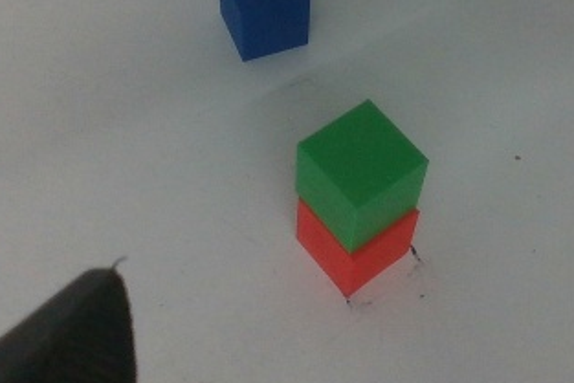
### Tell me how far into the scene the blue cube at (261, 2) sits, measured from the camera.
55.5 centimeters from the camera.

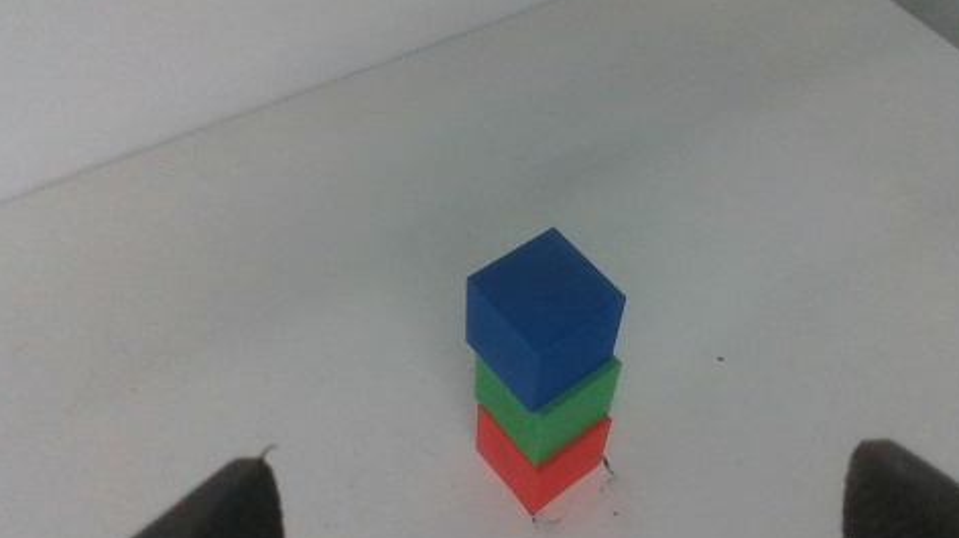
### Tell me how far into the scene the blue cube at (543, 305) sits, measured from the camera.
39.0 centimeters from the camera.

